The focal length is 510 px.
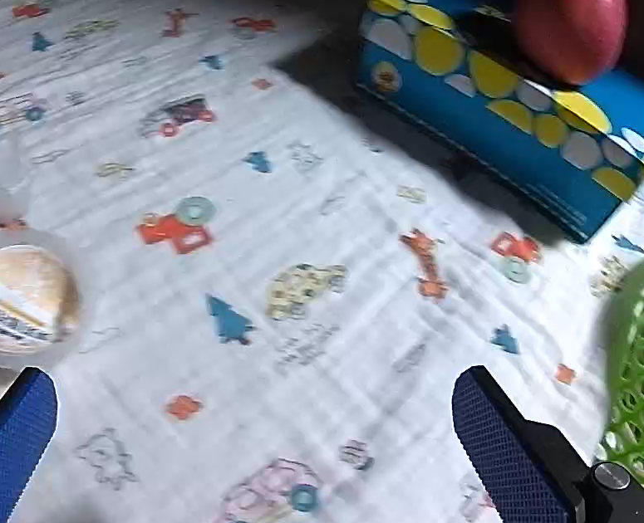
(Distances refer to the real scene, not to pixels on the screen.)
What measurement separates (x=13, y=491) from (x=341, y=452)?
162 mm

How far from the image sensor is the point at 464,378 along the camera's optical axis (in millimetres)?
115

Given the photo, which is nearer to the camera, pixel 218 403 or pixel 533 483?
pixel 533 483

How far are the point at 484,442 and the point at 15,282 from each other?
0.198m

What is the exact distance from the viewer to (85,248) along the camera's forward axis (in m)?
0.248

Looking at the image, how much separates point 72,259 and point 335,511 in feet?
0.533

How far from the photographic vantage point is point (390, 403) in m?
0.243

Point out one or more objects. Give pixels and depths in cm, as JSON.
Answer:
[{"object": "box", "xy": [508, 115], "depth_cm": 31.4}, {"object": "cup", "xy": [17, 298], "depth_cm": 19.8}, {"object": "apple", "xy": [568, 17], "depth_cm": 26.3}]

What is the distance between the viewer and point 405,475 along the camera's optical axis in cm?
22.1

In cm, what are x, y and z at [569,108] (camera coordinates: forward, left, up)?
(29.0, -16.1, 9.4)

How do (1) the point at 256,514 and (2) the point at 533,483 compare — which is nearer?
(2) the point at 533,483

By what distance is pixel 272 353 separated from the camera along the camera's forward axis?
244mm

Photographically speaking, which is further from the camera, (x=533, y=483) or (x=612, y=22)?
(x=612, y=22)

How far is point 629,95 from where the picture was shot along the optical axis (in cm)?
33.0

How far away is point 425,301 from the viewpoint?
0.284 meters

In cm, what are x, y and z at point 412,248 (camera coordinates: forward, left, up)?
(30.4, -5.4, 0.7)

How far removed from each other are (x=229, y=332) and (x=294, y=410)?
5.0 centimetres

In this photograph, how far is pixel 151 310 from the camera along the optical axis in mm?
240
